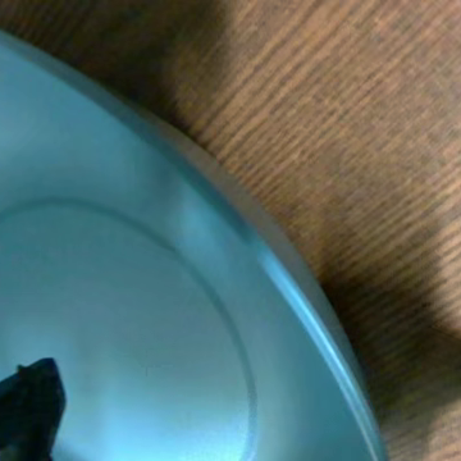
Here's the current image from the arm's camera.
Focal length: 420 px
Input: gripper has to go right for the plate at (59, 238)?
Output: No.
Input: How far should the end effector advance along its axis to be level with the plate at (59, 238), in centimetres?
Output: 3.7 centimetres.
